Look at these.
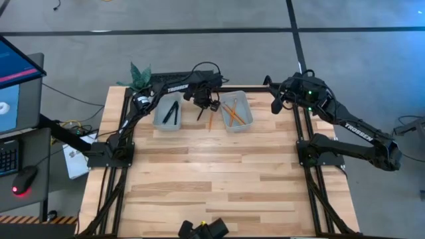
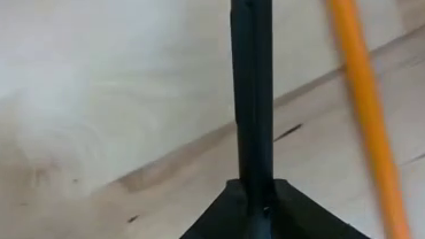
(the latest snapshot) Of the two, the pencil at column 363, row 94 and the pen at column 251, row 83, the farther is the pencil.
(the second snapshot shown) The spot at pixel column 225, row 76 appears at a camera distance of 124 mm.
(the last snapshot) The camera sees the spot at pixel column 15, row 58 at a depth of 123 mm.
